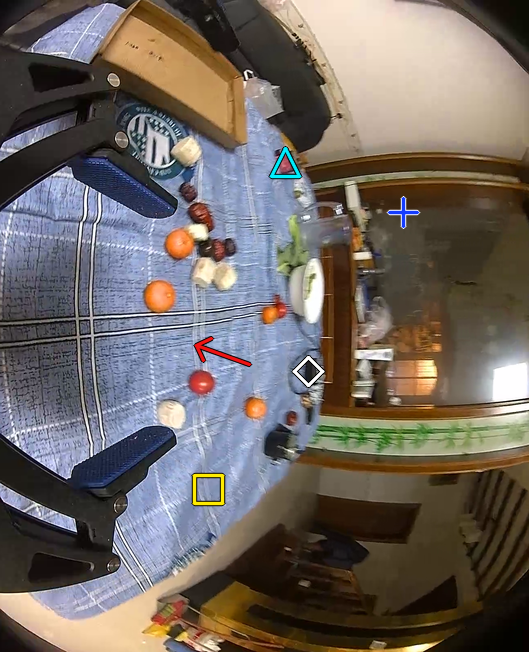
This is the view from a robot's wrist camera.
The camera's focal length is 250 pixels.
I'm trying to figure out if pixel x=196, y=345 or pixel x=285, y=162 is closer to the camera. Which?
pixel x=196, y=345

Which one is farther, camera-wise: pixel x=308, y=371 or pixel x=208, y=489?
pixel x=308, y=371

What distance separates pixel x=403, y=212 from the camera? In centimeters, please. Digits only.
121.2

